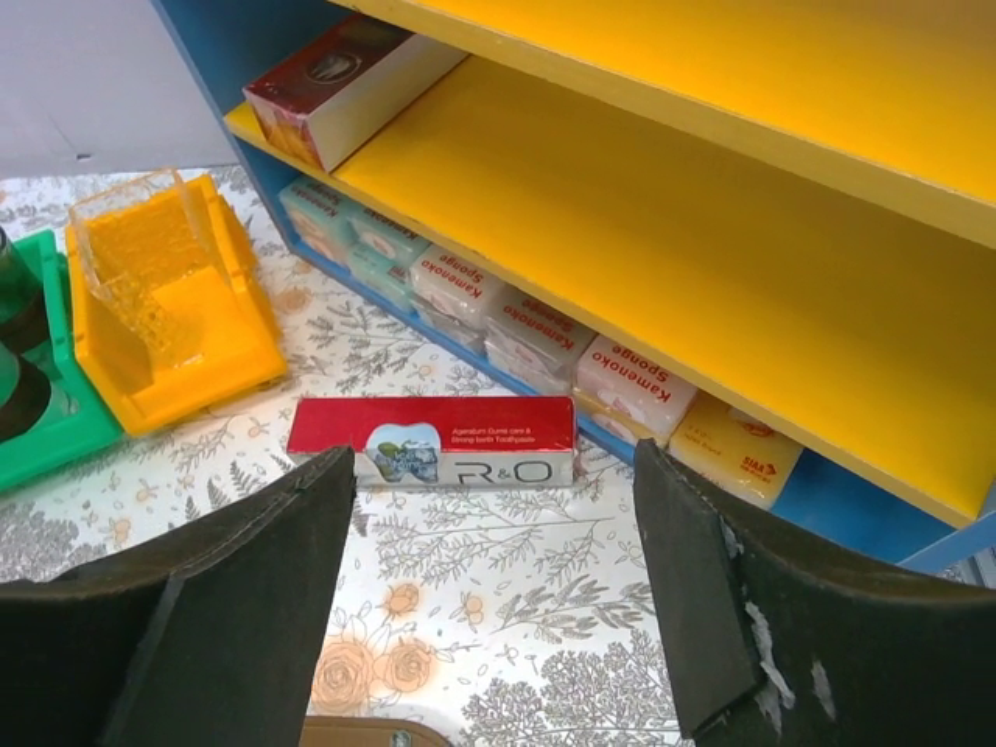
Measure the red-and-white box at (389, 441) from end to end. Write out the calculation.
Actual span ≈ 18.3 cm
Opposite edges: (288, 441), (575, 441)
Span in pixels = 575 − 288 = 287 px
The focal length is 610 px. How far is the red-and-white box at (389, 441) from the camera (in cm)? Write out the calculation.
Distance from the camera = focal length × actual span ÷ span in pixels = 610 × 18.3 ÷ 287 = 38.9 cm
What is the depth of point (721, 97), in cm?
18.1
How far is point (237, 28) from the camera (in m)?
0.40
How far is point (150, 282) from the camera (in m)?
0.53
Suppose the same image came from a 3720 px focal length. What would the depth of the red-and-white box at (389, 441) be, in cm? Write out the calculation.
Distance from the camera = focal length × actual span ÷ span in pixels = 3720 × 18.3 ÷ 287 = 237.2 cm
